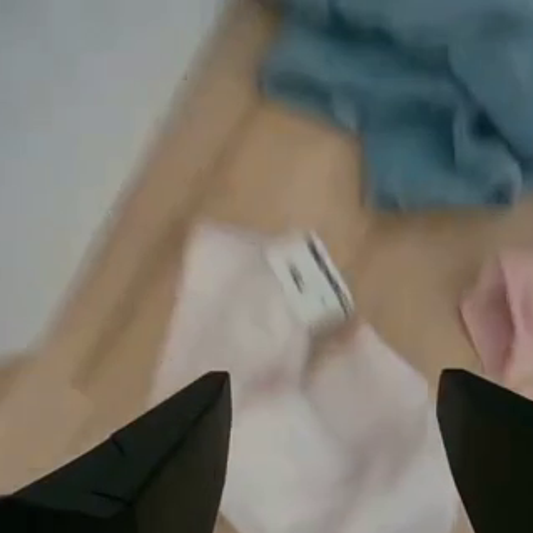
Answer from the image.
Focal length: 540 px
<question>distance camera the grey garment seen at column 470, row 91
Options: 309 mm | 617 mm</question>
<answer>309 mm</answer>
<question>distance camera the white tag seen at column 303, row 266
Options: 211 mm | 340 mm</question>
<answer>340 mm</answer>
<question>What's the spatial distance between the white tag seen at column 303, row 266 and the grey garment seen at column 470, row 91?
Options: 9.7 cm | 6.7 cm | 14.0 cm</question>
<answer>14.0 cm</answer>
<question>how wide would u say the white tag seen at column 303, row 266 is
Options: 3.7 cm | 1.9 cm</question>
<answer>3.7 cm</answer>
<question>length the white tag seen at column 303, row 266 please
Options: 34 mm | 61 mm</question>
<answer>61 mm</answer>
